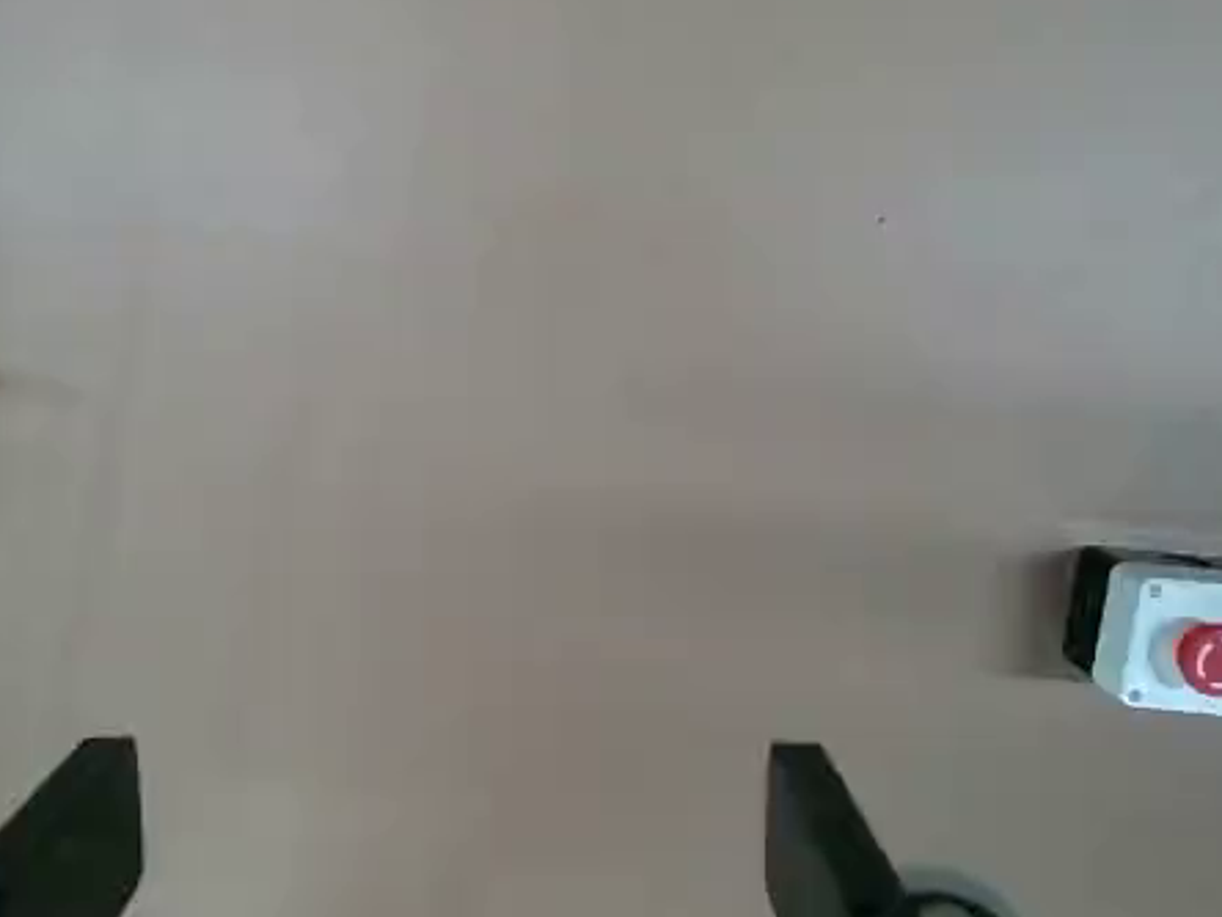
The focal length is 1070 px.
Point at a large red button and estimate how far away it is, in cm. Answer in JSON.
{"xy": [1217, 656], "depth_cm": 54.2}
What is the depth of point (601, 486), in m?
0.618
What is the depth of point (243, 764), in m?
0.644
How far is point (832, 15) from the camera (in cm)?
57.9
